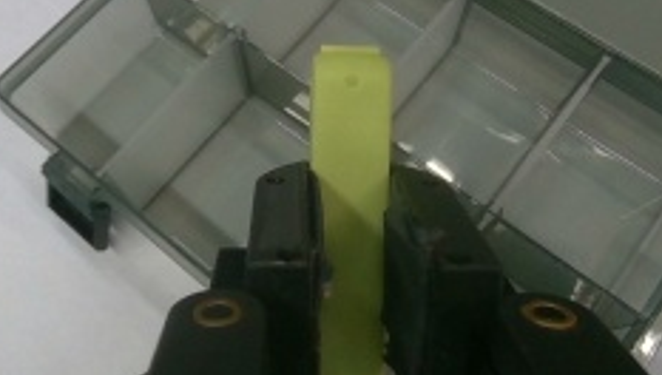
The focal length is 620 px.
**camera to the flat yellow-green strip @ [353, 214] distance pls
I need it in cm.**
approximately 9.2 centimetres

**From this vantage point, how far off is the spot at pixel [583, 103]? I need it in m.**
approximately 0.217 metres

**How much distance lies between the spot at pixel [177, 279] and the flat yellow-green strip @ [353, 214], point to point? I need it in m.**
approximately 0.131 metres

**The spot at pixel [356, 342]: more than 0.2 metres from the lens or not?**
no

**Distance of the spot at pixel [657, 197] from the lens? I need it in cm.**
approximately 21.7 centimetres

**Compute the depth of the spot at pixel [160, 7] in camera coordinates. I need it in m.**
approximately 0.216 metres

